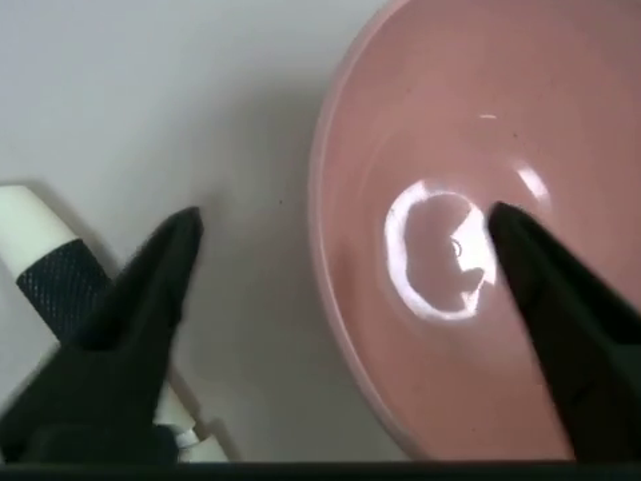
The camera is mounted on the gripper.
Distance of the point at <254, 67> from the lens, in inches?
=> 7.3 in or so.
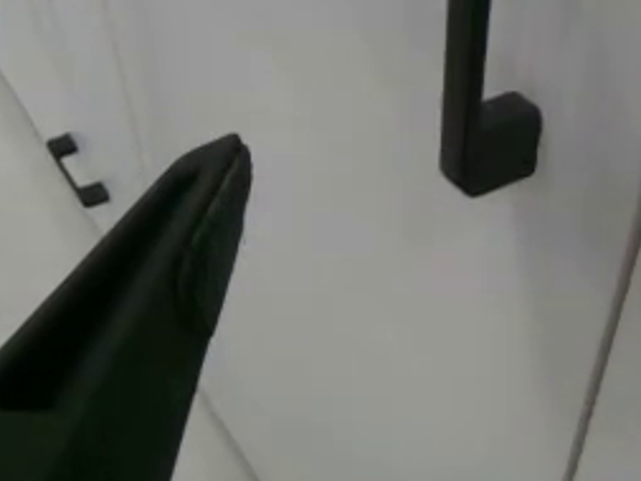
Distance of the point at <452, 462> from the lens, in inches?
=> 11.5 in or so.
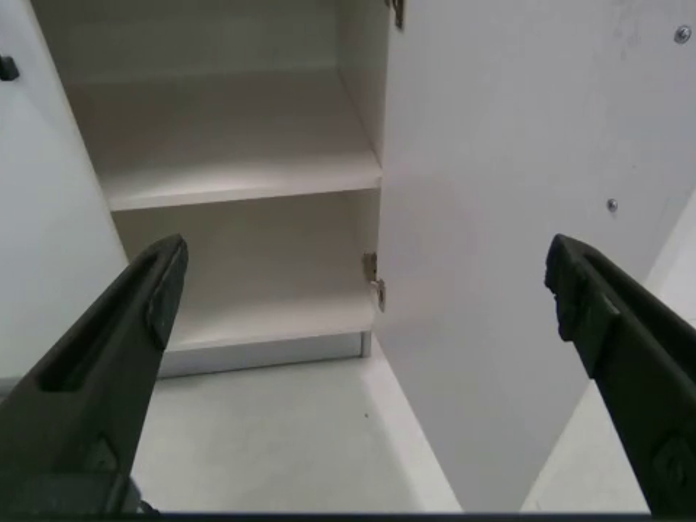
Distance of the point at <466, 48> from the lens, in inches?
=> 15.1 in or so.
